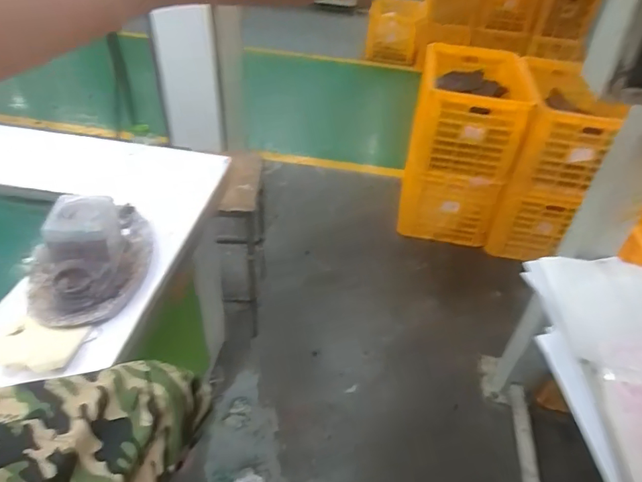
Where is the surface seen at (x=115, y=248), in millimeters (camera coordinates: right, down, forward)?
(-403, 15, 921)

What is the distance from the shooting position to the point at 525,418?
4.991ft

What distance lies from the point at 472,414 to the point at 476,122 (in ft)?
3.68

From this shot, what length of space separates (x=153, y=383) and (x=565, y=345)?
80.8 cm

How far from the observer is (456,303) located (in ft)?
6.64

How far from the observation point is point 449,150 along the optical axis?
1975 millimetres

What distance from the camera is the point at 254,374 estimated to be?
1678mm

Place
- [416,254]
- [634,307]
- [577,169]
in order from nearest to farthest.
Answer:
1. [634,307]
2. [577,169]
3. [416,254]

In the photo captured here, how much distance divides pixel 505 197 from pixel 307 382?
115.7 centimetres

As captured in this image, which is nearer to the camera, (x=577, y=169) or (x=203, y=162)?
(x=203, y=162)

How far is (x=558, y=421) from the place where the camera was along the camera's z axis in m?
1.49

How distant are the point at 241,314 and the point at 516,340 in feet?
3.30

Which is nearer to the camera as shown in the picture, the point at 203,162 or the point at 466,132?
the point at 203,162

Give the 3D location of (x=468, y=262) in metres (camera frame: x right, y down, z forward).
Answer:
(0.701, 0.100, 2.179)

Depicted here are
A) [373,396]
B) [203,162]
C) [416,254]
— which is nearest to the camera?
[203,162]

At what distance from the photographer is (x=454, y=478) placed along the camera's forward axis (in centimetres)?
137.7

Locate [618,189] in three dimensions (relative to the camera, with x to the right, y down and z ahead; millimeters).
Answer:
(736, -127, 1124)

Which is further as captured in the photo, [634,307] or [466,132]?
[466,132]

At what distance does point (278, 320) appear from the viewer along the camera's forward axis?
1.81 metres

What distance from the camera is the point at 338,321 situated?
201.8 centimetres

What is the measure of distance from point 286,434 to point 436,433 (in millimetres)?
499

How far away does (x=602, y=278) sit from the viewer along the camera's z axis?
3.509 feet

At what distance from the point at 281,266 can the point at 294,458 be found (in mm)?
823
